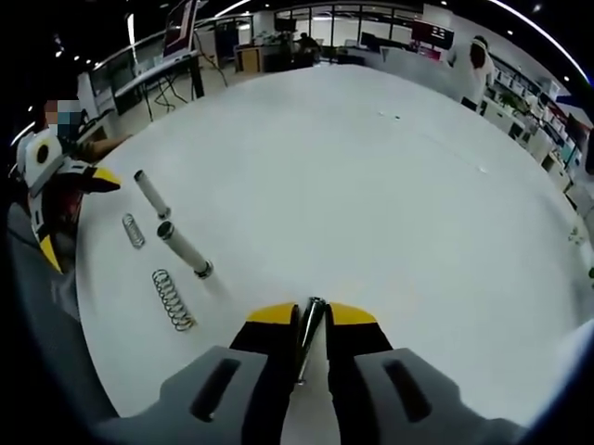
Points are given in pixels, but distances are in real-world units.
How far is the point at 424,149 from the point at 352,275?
0.785 ft

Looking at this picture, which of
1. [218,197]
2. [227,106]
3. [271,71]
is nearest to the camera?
[218,197]

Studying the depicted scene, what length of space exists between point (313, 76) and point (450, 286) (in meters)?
0.656

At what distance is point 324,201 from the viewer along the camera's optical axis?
0.179 m

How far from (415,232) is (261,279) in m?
0.136

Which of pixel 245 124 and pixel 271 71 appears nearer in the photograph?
pixel 245 124

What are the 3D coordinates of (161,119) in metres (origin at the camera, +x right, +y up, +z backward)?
(-0.395, 0.280, -0.380)

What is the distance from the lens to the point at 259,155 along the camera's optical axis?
0.229m

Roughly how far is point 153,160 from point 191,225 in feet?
0.643

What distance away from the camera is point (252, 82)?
0.482m

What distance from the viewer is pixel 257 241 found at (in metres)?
0.154

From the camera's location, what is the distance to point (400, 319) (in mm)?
112

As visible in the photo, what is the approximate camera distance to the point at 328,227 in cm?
16.1

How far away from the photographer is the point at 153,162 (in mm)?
242

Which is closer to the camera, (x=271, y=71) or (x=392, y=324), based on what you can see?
(x=392, y=324)

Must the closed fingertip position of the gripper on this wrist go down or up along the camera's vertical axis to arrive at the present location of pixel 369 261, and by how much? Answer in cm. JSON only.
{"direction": "up", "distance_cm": 3.0}

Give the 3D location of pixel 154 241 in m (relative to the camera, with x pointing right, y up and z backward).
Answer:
(-0.149, -0.021, -0.153)

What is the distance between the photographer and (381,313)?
116 millimetres

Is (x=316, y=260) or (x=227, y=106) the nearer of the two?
(x=316, y=260)

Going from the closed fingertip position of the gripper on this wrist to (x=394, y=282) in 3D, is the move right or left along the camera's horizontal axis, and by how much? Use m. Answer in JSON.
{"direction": "right", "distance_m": 0.063}

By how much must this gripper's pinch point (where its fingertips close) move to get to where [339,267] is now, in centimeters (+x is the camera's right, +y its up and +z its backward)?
(2.2, 2.7, -1.4)

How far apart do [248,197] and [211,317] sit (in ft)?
0.379

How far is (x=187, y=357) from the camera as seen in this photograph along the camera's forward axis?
0.094 m

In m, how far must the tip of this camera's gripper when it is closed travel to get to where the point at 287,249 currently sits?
0.049

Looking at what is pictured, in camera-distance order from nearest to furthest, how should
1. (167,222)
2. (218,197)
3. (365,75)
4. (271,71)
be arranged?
(167,222), (218,197), (365,75), (271,71)

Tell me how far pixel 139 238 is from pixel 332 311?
199 millimetres

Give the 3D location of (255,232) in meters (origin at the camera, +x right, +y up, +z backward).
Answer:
(-0.040, -0.010, -0.159)
